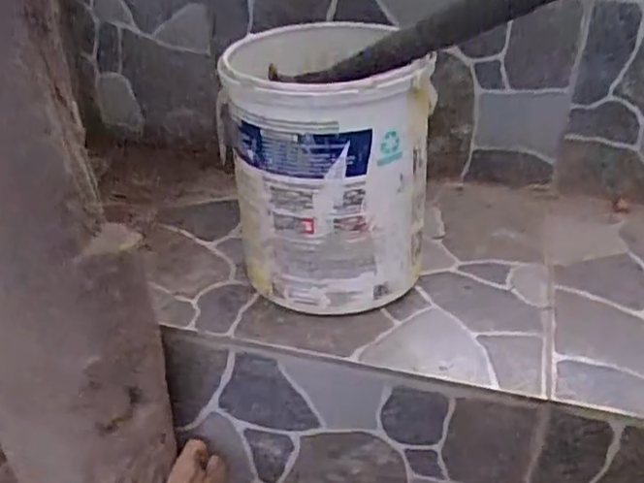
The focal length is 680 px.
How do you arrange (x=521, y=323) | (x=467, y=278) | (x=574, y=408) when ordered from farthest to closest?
1. (x=467, y=278)
2. (x=521, y=323)
3. (x=574, y=408)

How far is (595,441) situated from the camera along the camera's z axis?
0.513 m

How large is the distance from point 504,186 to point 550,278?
6.61 inches

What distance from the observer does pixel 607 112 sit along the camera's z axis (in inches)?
27.82

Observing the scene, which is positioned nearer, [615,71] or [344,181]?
[344,181]

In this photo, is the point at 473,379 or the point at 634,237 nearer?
the point at 473,379

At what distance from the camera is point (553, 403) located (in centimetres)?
50.8

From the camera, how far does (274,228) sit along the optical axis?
1.804ft

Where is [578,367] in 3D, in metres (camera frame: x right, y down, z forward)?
(0.201, 0.098, 0.534)

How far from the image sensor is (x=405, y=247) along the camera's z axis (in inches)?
22.45

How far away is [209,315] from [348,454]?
0.558 ft

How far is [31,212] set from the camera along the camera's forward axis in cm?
44.8

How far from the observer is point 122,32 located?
79.1 cm

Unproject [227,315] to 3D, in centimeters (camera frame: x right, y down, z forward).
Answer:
(-8.1, 6.4, 58.5)

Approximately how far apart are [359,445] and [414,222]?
196 millimetres

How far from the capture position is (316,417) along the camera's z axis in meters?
0.582

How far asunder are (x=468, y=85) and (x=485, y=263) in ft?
0.660

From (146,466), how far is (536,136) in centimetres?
51.8

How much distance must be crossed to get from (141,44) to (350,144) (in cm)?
40.9

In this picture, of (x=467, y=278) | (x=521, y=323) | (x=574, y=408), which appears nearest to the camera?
(x=574, y=408)

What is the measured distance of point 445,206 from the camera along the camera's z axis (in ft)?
2.430

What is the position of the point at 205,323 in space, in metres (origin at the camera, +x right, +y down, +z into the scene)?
(-0.098, 0.069, 0.575)

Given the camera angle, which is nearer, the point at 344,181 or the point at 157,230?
the point at 344,181
